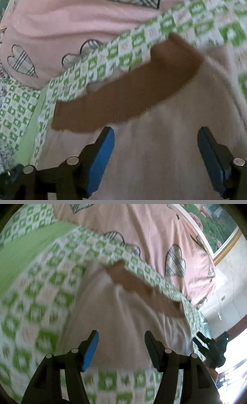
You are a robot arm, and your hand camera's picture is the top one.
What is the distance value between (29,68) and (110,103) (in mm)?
581

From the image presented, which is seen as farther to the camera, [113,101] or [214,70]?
[113,101]

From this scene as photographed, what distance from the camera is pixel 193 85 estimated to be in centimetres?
19.2

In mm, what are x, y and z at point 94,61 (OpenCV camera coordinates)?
(-86, -112, 473)

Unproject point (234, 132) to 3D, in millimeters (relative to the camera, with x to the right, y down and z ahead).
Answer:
(96, 31, 118)

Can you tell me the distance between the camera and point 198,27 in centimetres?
24.9

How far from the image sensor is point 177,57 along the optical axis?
21.3cm

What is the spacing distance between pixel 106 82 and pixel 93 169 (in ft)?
0.99

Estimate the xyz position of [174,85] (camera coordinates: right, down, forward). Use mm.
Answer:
(70, -20, 218)

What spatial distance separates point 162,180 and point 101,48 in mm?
405

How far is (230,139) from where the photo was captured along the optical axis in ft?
0.39

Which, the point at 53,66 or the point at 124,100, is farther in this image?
the point at 53,66

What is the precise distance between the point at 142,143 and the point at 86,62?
14.50 inches

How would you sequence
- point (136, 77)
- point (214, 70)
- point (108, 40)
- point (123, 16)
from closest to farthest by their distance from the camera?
1. point (214, 70)
2. point (136, 77)
3. point (123, 16)
4. point (108, 40)

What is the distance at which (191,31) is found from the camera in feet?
0.83

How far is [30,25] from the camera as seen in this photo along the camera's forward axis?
0.47 metres

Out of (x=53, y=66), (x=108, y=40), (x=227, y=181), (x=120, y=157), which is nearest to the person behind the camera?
(x=227, y=181)

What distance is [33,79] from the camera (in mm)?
727

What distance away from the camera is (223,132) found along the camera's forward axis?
12.9 centimetres

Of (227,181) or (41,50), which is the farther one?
(41,50)

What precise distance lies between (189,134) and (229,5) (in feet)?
0.90

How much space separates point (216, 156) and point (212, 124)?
81 mm

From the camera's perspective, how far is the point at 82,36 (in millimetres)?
480
